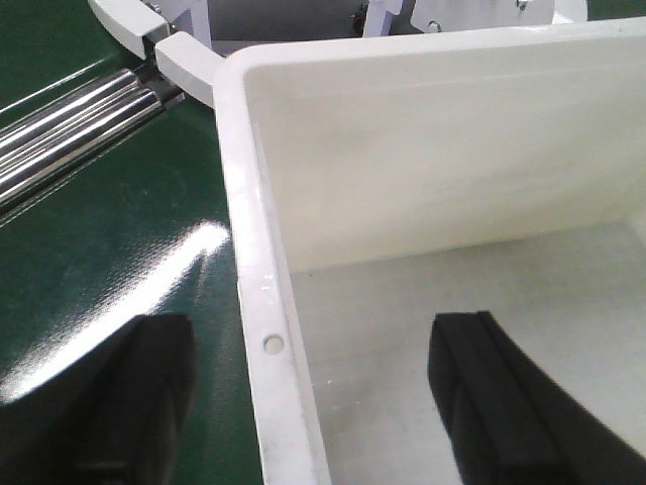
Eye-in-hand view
Measured from the camera, the point at <541, 178> is fifteen inches away.
The distance from the camera to the point at <170, 318> is four inches.
The point at <200, 118> appears at a camera distance of twenty-one inches.
The range from the camera to the point at <93, 27> is twenty-three inches.
In terms of distance to the camera, between the point at <440, 94> and the point at <322, 310> the larger belongs to the point at <322, 310>.
In camera coordinates, the point at <128, 351> has a depth of four inches.
The segment joining the point at <200, 118> and the point at <93, 27> has a length of eight inches.
